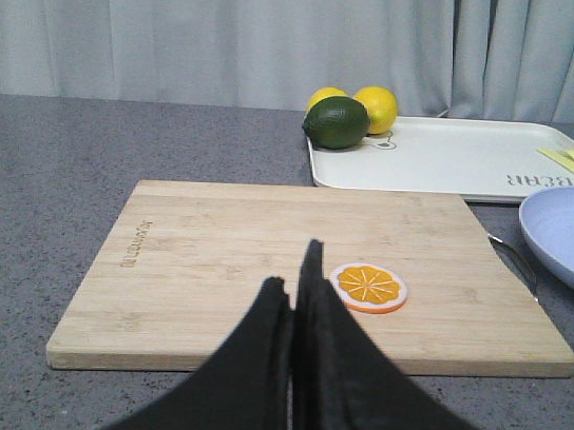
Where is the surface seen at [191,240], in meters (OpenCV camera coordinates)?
(-0.079, 0.021, 0.433)

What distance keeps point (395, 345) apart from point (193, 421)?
28.8 cm

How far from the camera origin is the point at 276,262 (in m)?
0.409

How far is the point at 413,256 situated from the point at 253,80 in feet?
1.592

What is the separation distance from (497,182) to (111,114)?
0.542m

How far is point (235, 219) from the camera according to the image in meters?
0.467

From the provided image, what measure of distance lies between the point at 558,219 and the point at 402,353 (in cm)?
28.6

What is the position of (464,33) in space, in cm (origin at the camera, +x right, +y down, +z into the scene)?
(27.0, -27.6, 77.3)

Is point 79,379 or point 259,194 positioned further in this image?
point 259,194

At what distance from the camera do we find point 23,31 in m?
0.774

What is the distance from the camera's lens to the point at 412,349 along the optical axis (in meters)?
0.332

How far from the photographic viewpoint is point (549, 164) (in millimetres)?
668

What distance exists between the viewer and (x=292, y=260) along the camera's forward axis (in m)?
0.413

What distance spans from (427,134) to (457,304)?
0.433m

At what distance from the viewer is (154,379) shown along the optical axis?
32.1cm

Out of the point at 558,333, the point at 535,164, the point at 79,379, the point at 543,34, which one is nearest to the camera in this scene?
the point at 79,379

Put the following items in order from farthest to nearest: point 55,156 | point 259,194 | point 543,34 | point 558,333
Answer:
point 543,34 > point 55,156 > point 259,194 > point 558,333

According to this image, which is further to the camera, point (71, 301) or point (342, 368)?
point (71, 301)

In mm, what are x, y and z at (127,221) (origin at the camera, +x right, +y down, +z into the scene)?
(-139, 6, 455)

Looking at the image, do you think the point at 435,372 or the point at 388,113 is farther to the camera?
the point at 388,113

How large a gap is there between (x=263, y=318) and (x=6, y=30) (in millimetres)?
841

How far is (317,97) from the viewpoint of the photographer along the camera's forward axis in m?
0.729

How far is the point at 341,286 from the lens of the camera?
1.246 ft
